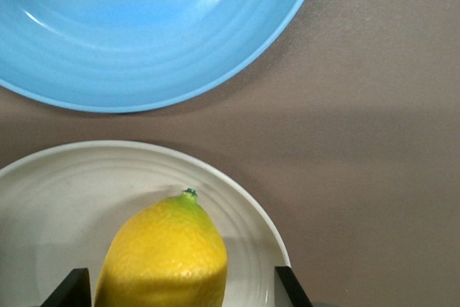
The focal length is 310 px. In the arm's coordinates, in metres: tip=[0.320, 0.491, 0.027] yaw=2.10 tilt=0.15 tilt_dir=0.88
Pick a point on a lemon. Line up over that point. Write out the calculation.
Lemon: at (163, 283)
Going straight down, the gripper lands at: (183, 271)
Gap right in the image ≈ -0.007 m
Gap up in the image ≈ 0.017 m (measured parallel to the ground, though from here the point appears below the landing spot)
Image right, in the arm's axes = (cos(yaw), sin(yaw)) = (cos(2.10), sin(2.10)) = (-0.505, 0.863)
Image up, in the arm's axes = (-sin(yaw), cos(yaw)) = (-0.863, -0.505)
Move = gap right × image right + gap up × image up = -0.007 × (-0.505, 0.863) + 0.017 × (-0.863, -0.505) = (-0.011, -0.015) m
Goal = tip + move = (0.320, 0.491) + (-0.011, -0.015) = (0.309, 0.476) m
Distance to move = √((-0.011)² + (-0.015)²) = 0.019 m
Already lined up (within 0.02 m)? 0.019 < 0.02, so yes
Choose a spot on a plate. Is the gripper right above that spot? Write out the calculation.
Plate: at (39, 198)
Going straight down, the gripper lands at: (183, 271)
Gap right in the image ≈ -0.076 m
Gap up in the image ≈ 0.037 m
Image right, in the arm's axes = (cos(yaw), sin(yaw)) = (cos(2.10), sin(2.10)) = (-0.505, 0.863)
Image up, in the arm's axes = (-sin(yaw), cos(yaw)) = (-0.863, -0.505)
Move = gap right × image right + gap up × image up = -0.076 × (-0.505, 0.863) + 0.037 × (-0.863, -0.505) = (0.006, -0.084) m
Goal = tip + move = (0.320, 0.491) + (0.006, -0.084) = (0.326, 0.407) m
Distance to move = √(0.006² + (-0.084)²) = 0.084 m
Lined up (within 0.02 m)? 0.084 ≥ 0.02, so no
